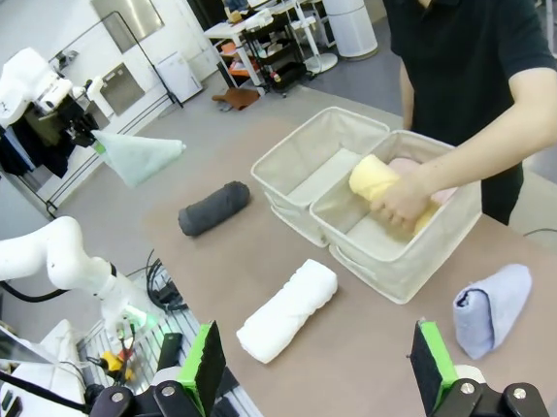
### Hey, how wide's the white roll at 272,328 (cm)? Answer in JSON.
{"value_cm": 7.5}

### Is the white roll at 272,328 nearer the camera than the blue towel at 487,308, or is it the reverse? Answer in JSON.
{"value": "blue towel"}

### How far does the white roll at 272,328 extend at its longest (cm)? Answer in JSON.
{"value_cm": 21.5}

